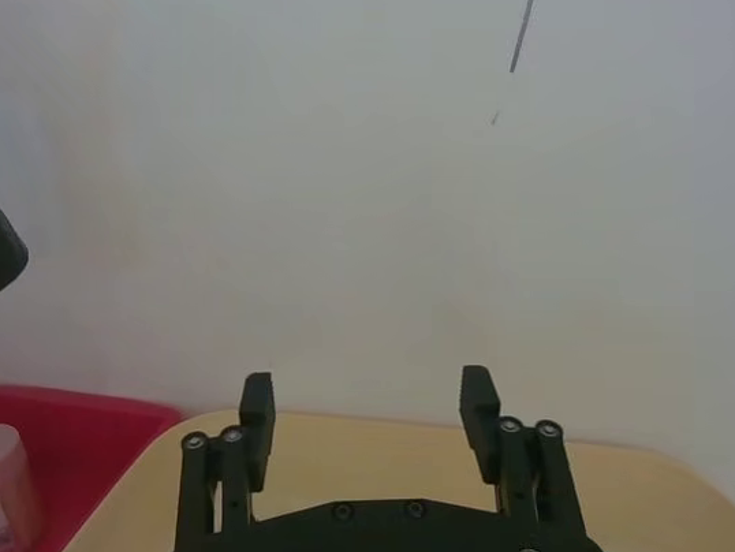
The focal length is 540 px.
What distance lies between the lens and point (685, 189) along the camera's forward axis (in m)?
0.269

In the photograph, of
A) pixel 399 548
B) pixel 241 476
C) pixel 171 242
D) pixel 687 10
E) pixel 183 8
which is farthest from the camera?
pixel 171 242

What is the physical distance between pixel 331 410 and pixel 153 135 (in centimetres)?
20.6

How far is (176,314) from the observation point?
34.7 cm

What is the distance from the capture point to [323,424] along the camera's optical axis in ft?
1.100

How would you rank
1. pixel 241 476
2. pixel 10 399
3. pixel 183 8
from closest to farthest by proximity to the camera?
1. pixel 241 476
2. pixel 183 8
3. pixel 10 399

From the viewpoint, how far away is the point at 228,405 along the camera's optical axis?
1.200 feet

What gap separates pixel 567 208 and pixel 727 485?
19.5cm

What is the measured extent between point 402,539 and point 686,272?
0.245m

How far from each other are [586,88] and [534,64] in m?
0.027

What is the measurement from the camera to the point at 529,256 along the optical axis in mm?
299

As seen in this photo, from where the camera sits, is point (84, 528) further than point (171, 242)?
No

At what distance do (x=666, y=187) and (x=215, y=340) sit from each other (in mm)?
273

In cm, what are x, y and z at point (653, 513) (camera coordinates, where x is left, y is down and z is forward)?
(-15.6, 12.9, 30.0)

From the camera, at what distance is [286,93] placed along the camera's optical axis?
29.0cm

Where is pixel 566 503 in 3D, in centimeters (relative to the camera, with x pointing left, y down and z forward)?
(-4.7, 5.4, 13.0)

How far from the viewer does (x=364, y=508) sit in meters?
0.112

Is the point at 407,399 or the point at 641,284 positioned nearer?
the point at 641,284

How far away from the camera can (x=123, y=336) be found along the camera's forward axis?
1.194 feet

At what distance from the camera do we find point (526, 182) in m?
0.285

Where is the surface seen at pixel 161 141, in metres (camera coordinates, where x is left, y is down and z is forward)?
(0.122, -0.080, 0.311)

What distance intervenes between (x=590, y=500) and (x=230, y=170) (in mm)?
278

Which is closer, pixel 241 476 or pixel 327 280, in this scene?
pixel 241 476
